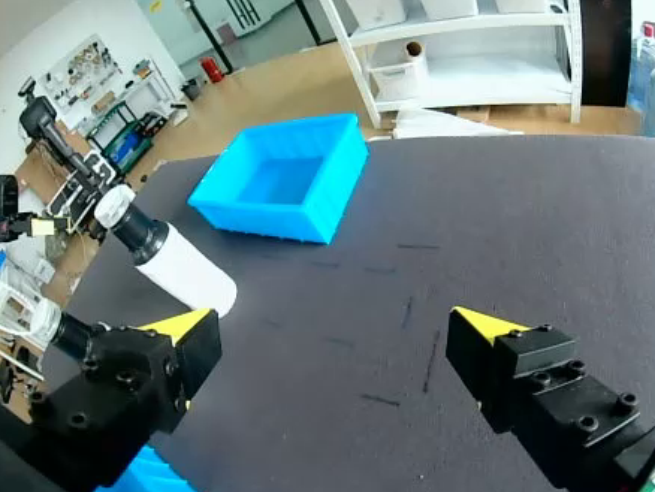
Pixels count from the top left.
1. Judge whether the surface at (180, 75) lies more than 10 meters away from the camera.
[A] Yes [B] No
B
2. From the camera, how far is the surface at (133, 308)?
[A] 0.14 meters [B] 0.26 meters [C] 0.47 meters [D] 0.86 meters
C
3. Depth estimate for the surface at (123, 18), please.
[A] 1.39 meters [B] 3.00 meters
B
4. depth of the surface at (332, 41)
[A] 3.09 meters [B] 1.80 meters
A
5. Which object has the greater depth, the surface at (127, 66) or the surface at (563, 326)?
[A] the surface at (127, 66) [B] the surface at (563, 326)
A
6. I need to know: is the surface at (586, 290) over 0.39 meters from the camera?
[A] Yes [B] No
B
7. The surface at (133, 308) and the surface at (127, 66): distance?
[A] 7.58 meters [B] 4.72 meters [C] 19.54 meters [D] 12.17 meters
B
